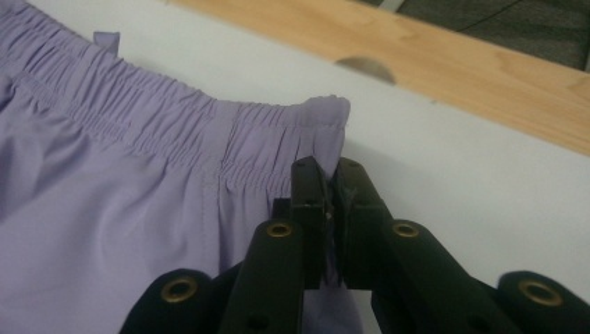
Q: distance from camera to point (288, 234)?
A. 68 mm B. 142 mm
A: A.
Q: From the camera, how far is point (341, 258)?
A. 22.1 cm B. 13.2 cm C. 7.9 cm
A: C.
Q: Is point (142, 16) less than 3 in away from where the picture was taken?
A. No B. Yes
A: A.
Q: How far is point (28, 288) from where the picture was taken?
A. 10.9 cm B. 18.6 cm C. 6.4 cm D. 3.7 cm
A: A.
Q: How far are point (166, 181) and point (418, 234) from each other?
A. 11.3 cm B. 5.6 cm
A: A.
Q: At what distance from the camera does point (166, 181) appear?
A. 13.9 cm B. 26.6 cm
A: A.
